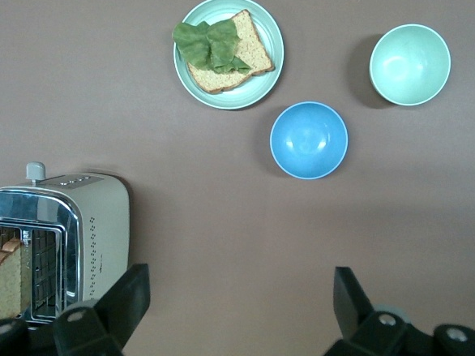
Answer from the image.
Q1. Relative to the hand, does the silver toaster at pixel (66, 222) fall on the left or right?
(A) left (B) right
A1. (A)

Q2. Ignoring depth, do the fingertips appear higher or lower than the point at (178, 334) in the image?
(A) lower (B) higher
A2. (B)

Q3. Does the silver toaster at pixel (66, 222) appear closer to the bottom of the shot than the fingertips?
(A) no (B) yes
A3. (A)

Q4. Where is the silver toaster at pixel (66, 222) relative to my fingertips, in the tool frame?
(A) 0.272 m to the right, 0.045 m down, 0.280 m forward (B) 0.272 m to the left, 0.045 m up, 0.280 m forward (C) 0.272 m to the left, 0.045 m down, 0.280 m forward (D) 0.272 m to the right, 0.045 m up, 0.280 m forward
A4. (C)

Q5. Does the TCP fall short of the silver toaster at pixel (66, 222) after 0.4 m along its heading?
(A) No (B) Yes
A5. (A)

